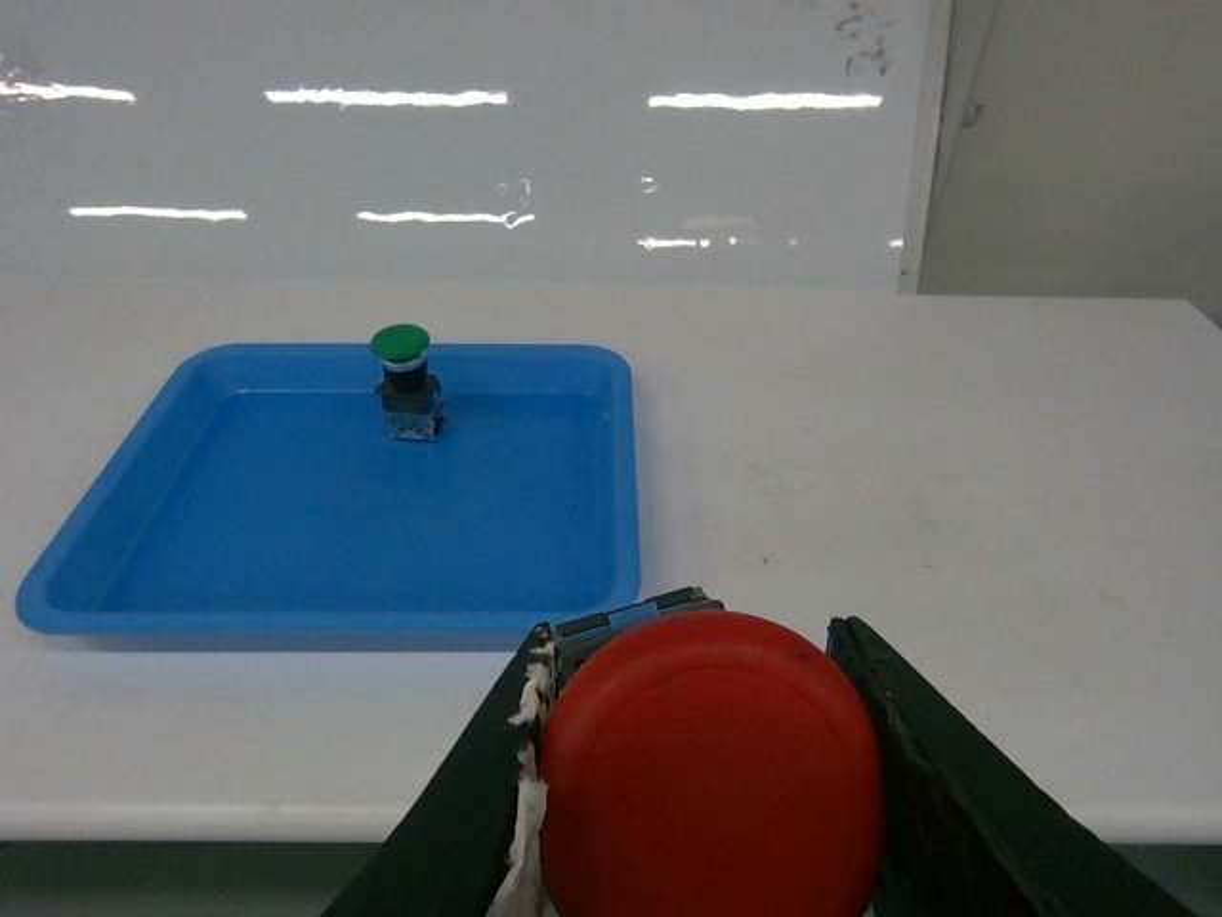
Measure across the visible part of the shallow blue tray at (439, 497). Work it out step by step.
Real span: about 31.6 cm
Endpoints: (84, 497), (636, 497)
Span in pixels = 636 - 84 = 552 px
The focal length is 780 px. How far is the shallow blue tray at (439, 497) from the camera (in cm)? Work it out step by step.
Depth = focal length * real span / span in pixels = 780 * 31.6 / 552 = 44.7 cm
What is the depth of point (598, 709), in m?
0.077
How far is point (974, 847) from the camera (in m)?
0.067
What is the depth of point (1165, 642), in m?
0.432
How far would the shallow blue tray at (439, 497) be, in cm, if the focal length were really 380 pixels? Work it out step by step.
Depth = focal length * real span / span in pixels = 380 * 31.6 / 552 = 21.8 cm
